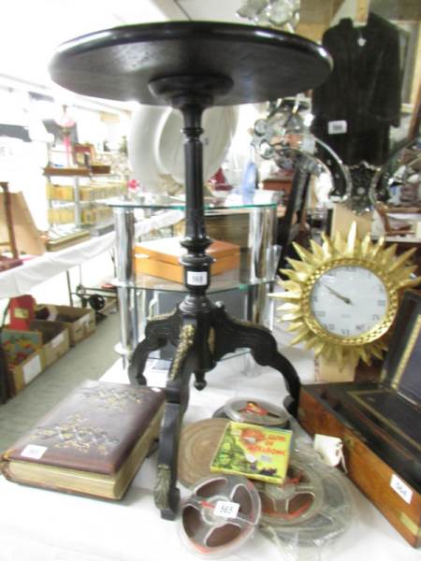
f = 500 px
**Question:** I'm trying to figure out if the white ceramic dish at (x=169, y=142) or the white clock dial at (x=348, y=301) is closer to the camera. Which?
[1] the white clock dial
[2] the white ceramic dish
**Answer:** [1]

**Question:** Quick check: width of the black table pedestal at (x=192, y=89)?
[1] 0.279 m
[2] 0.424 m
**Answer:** [2]

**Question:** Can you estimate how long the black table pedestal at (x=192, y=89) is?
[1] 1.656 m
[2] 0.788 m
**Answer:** [2]

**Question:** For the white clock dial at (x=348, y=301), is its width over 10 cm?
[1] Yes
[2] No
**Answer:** [1]

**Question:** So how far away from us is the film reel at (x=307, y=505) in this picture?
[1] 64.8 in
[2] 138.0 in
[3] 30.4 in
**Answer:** [3]

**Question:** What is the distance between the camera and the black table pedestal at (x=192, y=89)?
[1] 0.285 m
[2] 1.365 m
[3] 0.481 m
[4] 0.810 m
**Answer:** [4]

